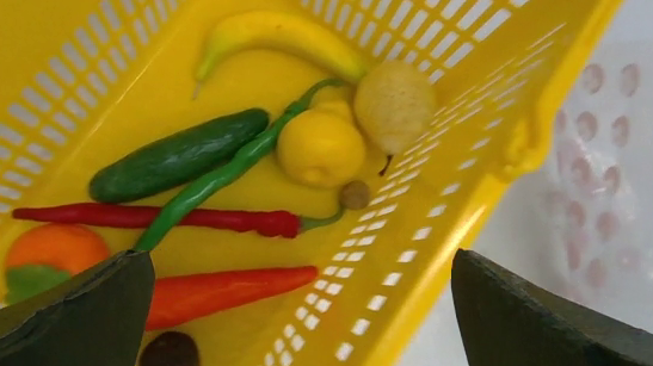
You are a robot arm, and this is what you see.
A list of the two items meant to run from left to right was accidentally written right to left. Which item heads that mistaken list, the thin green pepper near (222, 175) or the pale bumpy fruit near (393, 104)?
The pale bumpy fruit
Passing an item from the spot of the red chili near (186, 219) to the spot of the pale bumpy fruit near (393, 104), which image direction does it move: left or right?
Right
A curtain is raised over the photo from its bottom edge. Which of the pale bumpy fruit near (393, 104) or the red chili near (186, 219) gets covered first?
The red chili
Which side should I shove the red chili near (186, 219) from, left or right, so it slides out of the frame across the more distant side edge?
Left
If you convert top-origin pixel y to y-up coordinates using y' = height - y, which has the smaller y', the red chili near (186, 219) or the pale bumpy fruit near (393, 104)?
The red chili
